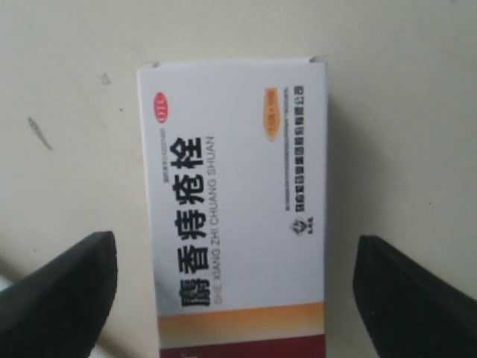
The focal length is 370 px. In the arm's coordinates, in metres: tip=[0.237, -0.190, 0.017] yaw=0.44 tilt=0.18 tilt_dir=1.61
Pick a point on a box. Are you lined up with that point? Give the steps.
Box: pixel (235, 187)
Spot straight below the gripper: (242, 259)
Offset right in the picture ≈ -0.002 m
Offset up in the picture ≈ 0.024 m
Picture right, in the arm's axes = (cos(yaw), sin(yaw)) = (cos(0.44), sin(0.44)) = (0.905, 0.426)
Picture up, in the arm's axes = (-sin(yaw), cos(yaw)) = (-0.426, 0.905)
Move = offset right × picture right + offset up × picture up = -0.002 × (0.905, 0.426) + 0.024 × (-0.426, 0.905) = (-0.012, 0.021) m
New position = tip + move = (0.237, -0.190) + (-0.012, 0.021) = (0.225, -0.169) m
Distance to move = √((-0.012)² + 0.021²) = 0.024 m
Lined up (within 0.02 m)? 0.024 ≥ 0.02, so no
